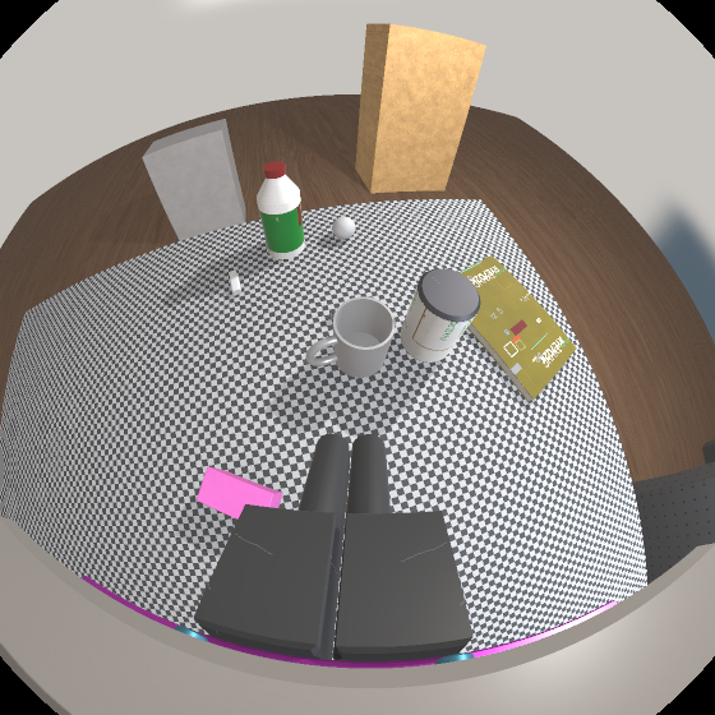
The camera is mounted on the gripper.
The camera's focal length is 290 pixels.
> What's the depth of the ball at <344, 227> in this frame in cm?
44.3 centimeters.
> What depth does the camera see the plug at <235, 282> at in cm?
40.7 centimeters.
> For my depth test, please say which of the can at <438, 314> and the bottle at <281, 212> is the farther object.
The bottle.
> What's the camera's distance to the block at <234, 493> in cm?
24.8 centimeters.
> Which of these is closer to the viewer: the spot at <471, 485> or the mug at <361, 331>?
The spot at <471, 485>.
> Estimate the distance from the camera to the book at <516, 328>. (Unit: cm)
40.0 centimeters.
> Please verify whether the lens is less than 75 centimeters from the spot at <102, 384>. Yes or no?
Yes.
